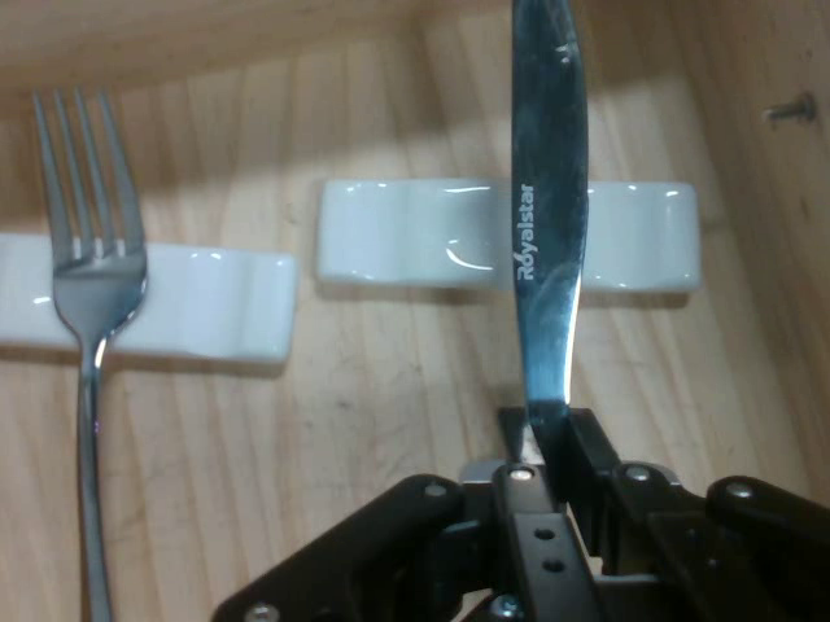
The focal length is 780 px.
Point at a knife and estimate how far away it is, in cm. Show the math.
Position in the image: (547, 222)
Endpoints: (512, 248), (584, 248)
Apparent span = 584 - 512 = 72 px
Real span ≈ 1.6 cm
Depth = focal length · real span / apparent span = 780 · 1.6 / 72 = 17.3 cm
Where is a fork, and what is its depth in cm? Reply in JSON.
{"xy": [90, 259], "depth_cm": 25.4}
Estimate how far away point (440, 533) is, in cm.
12.9
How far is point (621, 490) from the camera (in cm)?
13.3
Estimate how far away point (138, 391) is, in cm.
24.9
